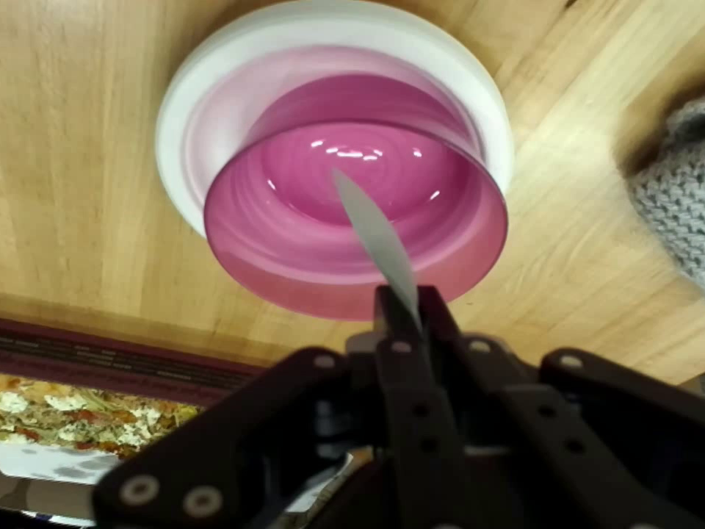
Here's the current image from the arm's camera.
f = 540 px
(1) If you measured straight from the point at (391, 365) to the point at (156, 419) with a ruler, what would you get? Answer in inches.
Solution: Approximately 16.7 in.
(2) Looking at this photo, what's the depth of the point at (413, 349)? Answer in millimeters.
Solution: Approximately 126 mm.
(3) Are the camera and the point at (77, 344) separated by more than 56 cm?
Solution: Nope.
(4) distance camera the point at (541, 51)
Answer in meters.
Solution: Approximately 0.218 m.
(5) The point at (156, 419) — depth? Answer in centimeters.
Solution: Approximately 48.0 cm.
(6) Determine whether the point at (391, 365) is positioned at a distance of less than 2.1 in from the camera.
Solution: Nope.
